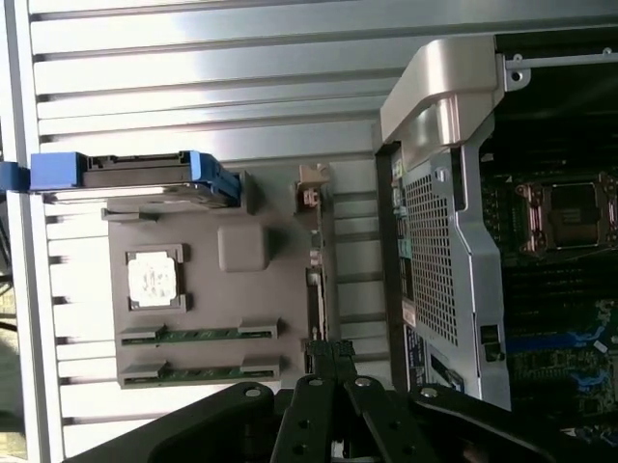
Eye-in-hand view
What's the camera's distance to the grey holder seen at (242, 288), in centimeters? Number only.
36.2
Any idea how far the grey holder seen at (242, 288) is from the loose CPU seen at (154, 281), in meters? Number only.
0.081
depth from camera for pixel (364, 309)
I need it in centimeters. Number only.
37.2
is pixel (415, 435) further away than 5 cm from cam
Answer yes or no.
Yes.
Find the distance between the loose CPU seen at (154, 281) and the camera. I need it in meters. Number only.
0.348
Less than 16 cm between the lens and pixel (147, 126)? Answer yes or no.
No.
